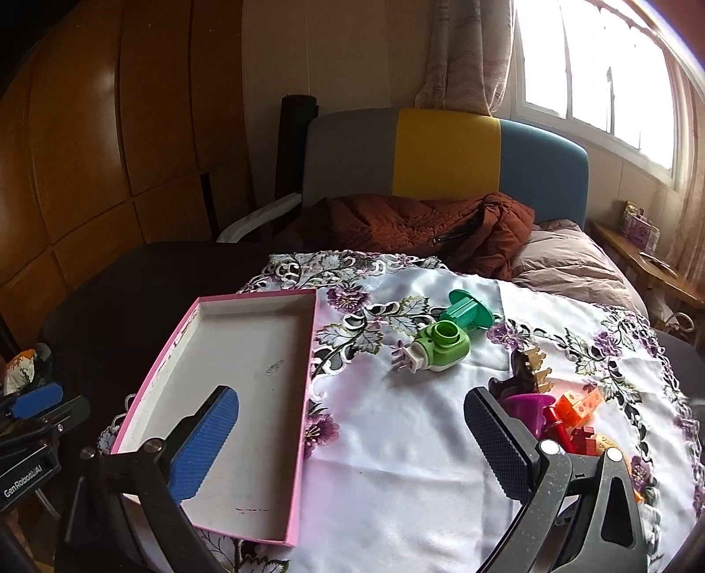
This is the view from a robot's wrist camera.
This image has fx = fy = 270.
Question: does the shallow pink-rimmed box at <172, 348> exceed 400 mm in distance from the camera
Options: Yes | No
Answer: No

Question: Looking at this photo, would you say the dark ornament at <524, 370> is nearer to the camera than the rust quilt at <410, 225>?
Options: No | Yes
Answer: Yes

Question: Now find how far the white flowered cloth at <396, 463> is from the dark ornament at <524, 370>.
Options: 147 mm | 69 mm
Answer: 147 mm

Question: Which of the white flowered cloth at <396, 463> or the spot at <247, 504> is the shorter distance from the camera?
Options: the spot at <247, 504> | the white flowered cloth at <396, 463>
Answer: the spot at <247, 504>

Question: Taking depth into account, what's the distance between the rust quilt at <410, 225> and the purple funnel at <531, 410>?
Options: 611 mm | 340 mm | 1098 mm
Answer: 611 mm

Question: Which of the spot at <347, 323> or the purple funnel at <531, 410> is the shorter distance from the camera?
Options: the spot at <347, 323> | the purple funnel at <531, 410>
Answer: the purple funnel at <531, 410>

